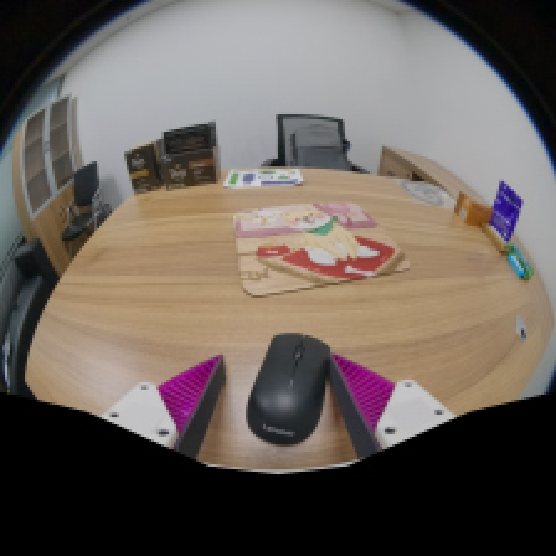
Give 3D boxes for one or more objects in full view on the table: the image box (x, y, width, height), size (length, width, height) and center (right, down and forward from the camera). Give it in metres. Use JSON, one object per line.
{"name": "black computer mouse", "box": [246, 333, 84, 111], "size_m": [0.103, 0.058, 0.033], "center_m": [0.011, 0.093, 0.168]}

